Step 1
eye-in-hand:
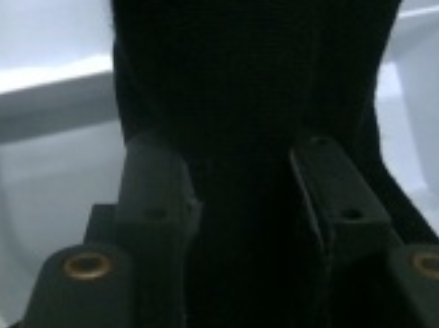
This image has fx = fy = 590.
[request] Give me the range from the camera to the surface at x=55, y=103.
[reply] 20.5 centimeters
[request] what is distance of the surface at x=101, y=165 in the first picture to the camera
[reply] 22.3 centimeters
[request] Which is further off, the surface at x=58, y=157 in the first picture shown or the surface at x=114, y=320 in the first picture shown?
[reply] The surface at x=58, y=157 in the first picture shown
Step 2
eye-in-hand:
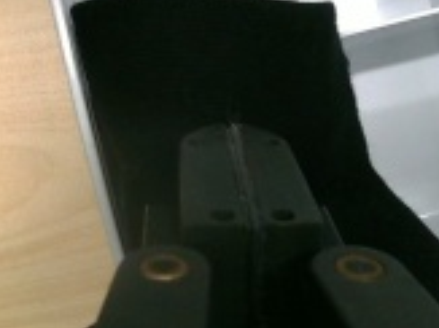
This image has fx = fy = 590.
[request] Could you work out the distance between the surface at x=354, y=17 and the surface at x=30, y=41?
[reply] 11.8 centimeters
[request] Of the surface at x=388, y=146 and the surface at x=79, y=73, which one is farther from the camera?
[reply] The surface at x=388, y=146
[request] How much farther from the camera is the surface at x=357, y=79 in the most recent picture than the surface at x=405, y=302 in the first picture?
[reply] 14.9 centimeters
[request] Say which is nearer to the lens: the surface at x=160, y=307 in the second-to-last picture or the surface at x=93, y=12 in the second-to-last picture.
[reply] The surface at x=160, y=307 in the second-to-last picture
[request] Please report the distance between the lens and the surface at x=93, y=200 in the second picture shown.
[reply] 21.2 centimeters
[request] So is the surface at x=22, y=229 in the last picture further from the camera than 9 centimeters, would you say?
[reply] Yes
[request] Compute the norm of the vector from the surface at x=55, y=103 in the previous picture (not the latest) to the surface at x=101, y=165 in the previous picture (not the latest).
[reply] 3.2 centimeters
